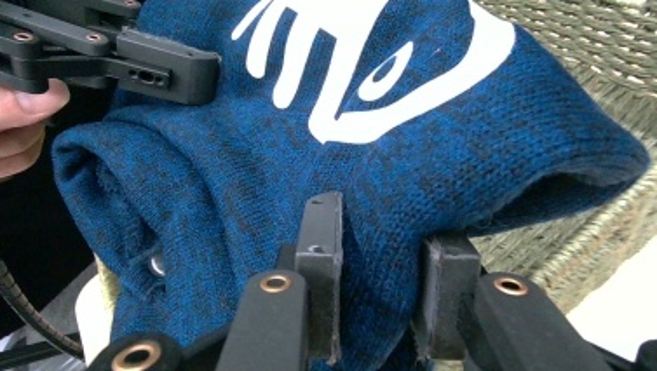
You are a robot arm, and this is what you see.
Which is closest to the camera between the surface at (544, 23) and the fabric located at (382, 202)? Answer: The fabric located at (382, 202).
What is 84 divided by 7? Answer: 12
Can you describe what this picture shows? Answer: Black gripper jaws are pinching a dark blue knitted cloth with a white design, with a woven surface behind it and part of a hand at the left.
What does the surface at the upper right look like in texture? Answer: Woven, like wicker
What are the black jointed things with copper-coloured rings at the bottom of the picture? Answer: Gripper fingers
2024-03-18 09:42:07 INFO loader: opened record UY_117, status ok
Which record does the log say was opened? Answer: UY_117
